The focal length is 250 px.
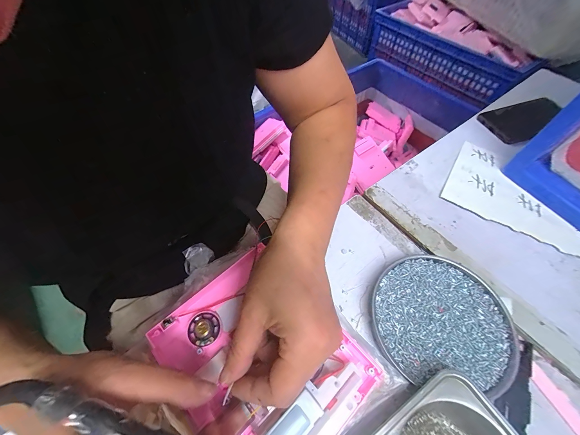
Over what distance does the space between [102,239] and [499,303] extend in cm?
52.0

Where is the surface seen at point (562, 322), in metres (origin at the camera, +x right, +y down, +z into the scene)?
(0.287, 0.111, 0.267)

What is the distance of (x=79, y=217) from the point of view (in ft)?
1.210

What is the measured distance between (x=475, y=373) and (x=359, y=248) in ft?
0.525

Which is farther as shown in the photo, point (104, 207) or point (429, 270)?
point (104, 207)

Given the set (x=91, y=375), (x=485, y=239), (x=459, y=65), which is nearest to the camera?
(x=91, y=375)

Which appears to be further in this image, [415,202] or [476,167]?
[476,167]

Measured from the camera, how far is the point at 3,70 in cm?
30.5

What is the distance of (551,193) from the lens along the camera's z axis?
0.351 metres

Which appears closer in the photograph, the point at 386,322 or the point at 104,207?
the point at 386,322

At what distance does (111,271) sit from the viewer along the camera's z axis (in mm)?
380

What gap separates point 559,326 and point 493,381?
0.109 meters

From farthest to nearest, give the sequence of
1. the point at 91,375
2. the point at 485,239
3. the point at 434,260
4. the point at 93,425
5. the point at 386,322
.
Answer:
1. the point at 485,239
2. the point at 434,260
3. the point at 386,322
4. the point at 91,375
5. the point at 93,425

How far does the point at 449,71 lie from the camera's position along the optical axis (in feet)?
4.034

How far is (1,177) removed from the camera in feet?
1.038

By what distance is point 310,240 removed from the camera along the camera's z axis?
0.205m

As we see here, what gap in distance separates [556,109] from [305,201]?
61.0 centimetres

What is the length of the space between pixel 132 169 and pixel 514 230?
55.7 cm

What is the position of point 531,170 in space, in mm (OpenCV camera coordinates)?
(352, -69, 368)

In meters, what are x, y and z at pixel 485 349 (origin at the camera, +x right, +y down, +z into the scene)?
(0.190, 0.128, 0.246)

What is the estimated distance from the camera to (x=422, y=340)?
0.253 meters

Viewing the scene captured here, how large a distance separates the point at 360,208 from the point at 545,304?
226 mm

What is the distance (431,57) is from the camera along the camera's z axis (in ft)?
4.164
